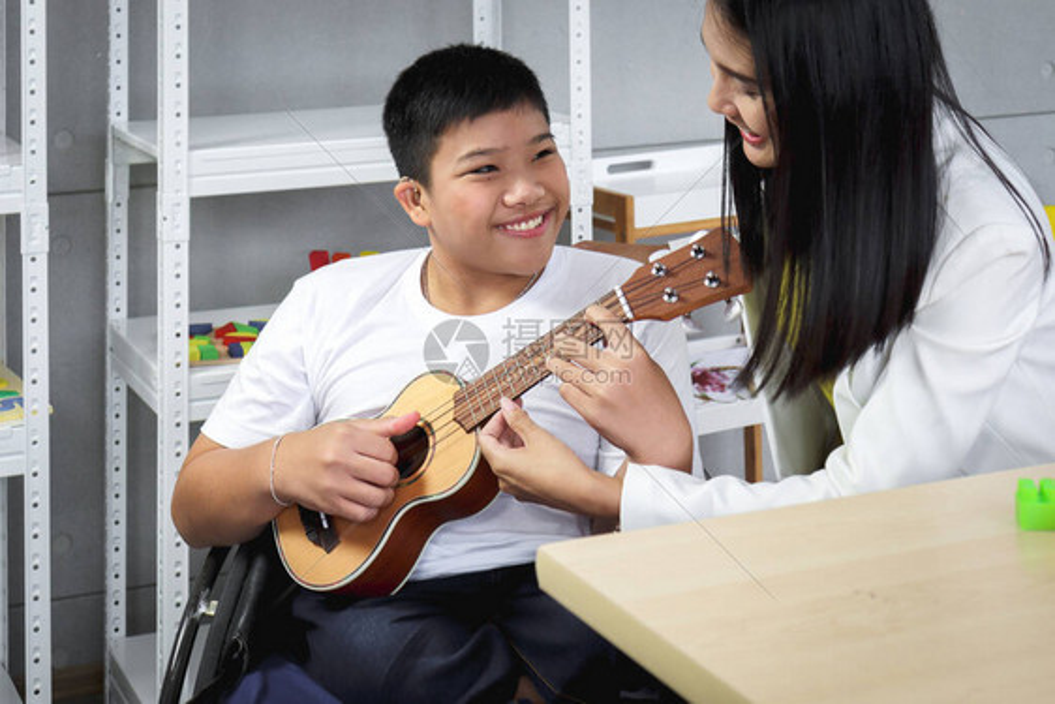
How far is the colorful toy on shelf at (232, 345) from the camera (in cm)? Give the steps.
Endpoints: (189, 327), (266, 323)
Real span ≈ 11.6 cm
Apparent span = √((266 - 189)² + (327 - 323)²) = 77 px
Focal length ≈ 1290 px
Depth = focal length · real span / apparent span = 1290 · 11.6 / 77 = 194.3 cm
